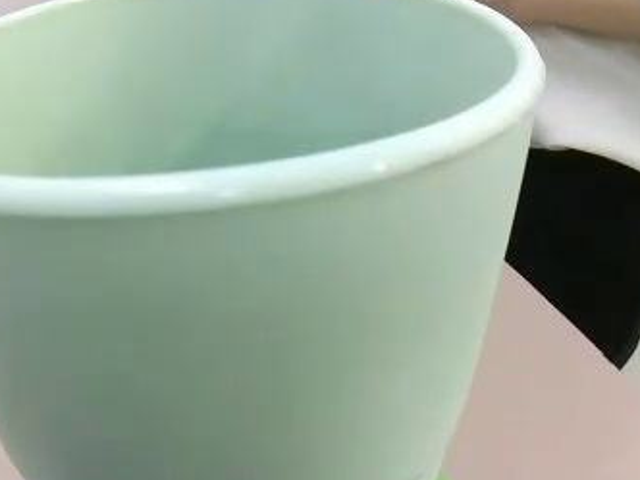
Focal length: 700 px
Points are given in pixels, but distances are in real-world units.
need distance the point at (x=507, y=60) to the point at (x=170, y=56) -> 0.056 meters
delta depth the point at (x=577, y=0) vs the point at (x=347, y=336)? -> 0.356 meters
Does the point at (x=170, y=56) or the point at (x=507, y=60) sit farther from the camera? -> the point at (x=170, y=56)
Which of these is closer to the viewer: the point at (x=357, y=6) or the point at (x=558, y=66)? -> the point at (x=357, y=6)
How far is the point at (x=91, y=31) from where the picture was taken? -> 0.101 meters
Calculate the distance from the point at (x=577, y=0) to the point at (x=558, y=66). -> 0.060 meters
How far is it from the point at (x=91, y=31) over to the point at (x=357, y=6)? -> 0.041 meters
